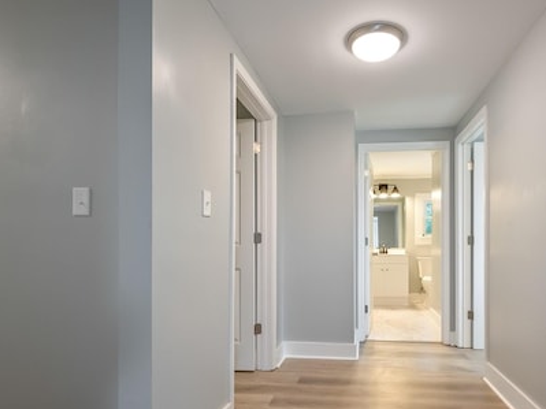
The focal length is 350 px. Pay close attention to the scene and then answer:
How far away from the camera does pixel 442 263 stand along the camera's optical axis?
3.40 m

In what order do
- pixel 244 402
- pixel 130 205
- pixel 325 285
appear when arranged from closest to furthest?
pixel 130 205, pixel 244 402, pixel 325 285

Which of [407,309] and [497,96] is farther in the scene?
[407,309]

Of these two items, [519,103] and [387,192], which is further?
[387,192]

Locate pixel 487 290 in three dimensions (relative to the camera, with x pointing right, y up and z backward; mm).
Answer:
(1597, -640, -2385)

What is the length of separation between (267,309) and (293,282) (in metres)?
0.41

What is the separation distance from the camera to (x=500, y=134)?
2214 millimetres

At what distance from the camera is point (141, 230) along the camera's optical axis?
51.3 inches

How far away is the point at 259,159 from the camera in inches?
117

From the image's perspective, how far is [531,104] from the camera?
5.79 ft

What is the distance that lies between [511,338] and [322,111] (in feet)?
7.52

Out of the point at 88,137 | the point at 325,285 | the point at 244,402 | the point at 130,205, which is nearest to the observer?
the point at 130,205

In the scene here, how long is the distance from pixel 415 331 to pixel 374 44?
10.5ft

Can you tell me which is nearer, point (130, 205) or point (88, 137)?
point (130, 205)

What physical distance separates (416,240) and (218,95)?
5484 millimetres

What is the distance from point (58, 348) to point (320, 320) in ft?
6.59

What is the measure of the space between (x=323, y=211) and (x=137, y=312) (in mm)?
2086

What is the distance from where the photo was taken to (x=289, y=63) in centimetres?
240

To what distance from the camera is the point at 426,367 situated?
8.75ft

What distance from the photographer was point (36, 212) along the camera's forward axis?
5.56ft

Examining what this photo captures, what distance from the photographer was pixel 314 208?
3166mm

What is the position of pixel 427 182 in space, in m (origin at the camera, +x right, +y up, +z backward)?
(3.02, 0.42, -6.51)

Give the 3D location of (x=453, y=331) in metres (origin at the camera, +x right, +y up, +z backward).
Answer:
(1.82, -1.28, -3.25)
